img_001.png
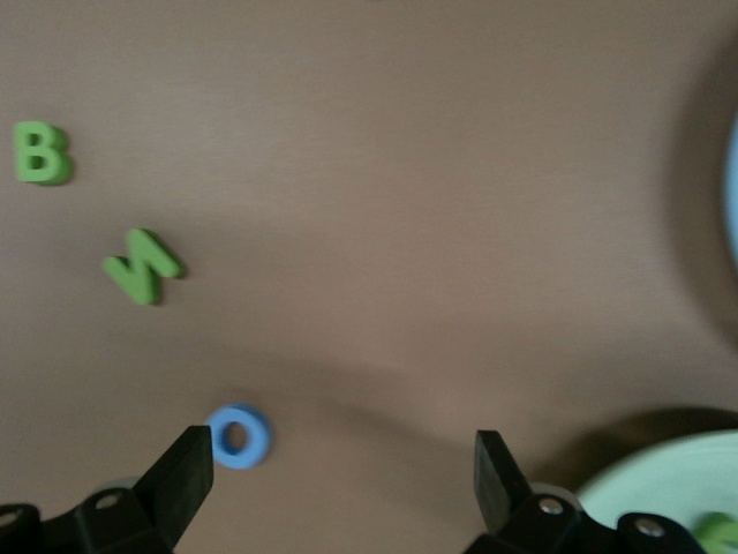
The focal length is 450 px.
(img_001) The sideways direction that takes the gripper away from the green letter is right.
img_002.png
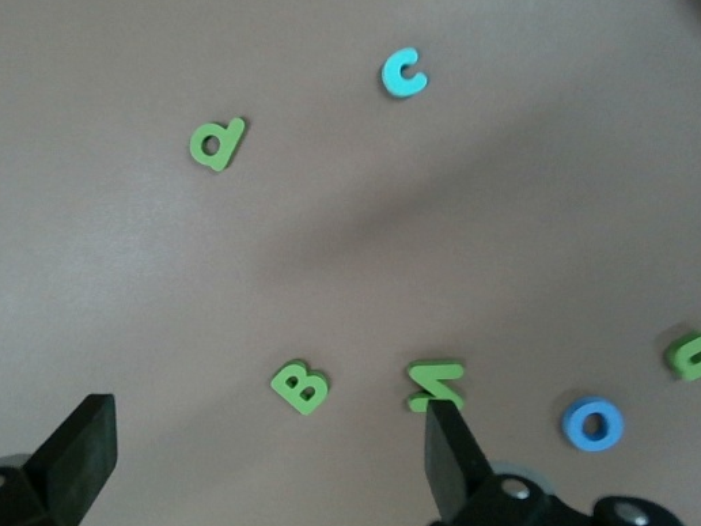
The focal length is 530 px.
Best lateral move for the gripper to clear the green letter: right.
